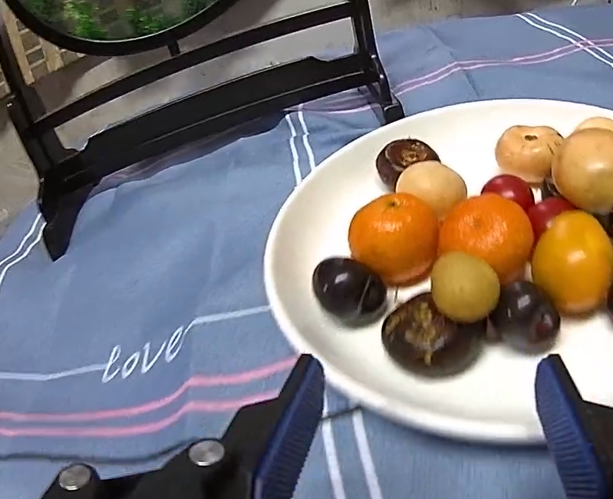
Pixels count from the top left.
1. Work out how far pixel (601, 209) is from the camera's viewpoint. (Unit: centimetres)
19
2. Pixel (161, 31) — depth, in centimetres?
38
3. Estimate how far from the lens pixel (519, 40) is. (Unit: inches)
17
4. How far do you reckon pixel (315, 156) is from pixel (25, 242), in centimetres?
31
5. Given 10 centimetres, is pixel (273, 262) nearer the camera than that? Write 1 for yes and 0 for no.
0
